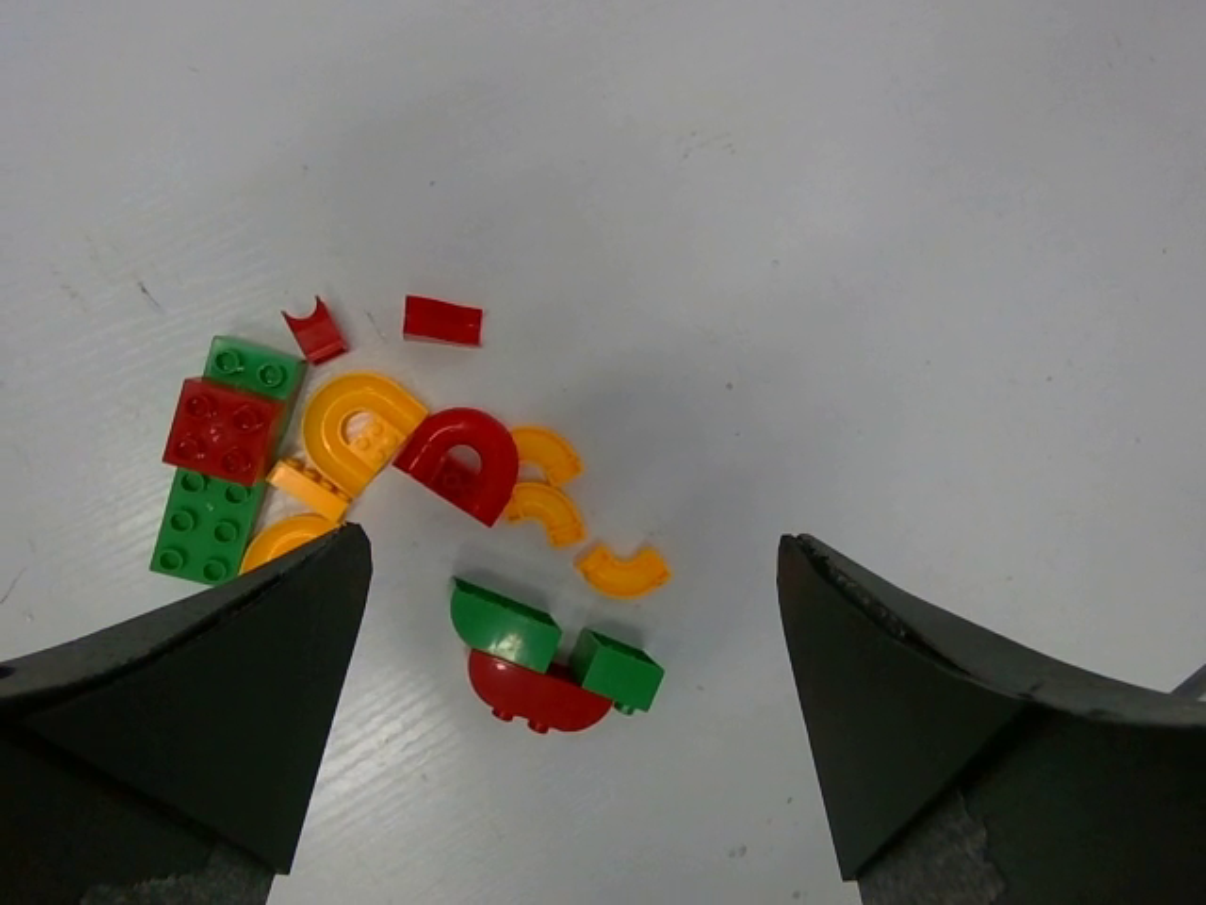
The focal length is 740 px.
> Sweeping the green brick at pixel 211,513 farther from the smaller green block at pixel 609,668: fingers go on which side of the green brick at pixel 211,513, left or right, in the camera view?
right
> Tearing strips off a print of this image starting at its bottom, which of the smaller green block at pixel 609,668 or the green brick at pixel 211,513 is torn away first?
the smaller green block
> For an arm entering from the left edge of the camera's view, which of the green brick at pixel 211,513 or the smaller green block at pixel 609,668 is first in line?
the green brick
